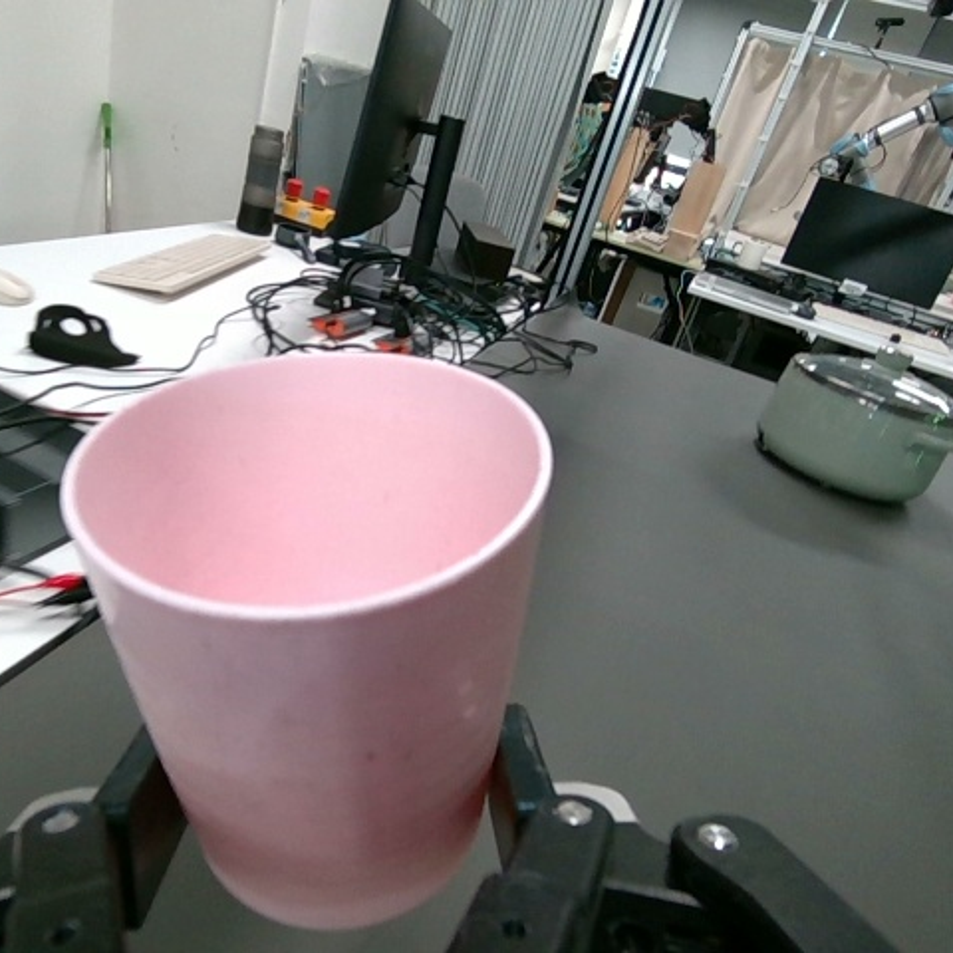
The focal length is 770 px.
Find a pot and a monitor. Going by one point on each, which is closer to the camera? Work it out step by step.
Pot: pixel (856, 425), depth ~ 101.9 cm
Monitor: pixel (896, 247), depth ~ 257.8 cm
Depths: 101.9 < 257.8
Closer to the camera: pot
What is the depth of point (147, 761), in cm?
13.4
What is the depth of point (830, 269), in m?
2.668
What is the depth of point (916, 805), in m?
0.547
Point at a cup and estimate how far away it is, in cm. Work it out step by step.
Pixel: (306, 531)
Edge pixels: (262, 362), (456, 868)
Span in the image = sqrt((456 - 262)**2 + (868 - 362)**2) = 542 px
True span ~ 9.9 cm
Depth = focal length * true span / span in the image = 770 * 9.9 / 542 = 14.1 cm
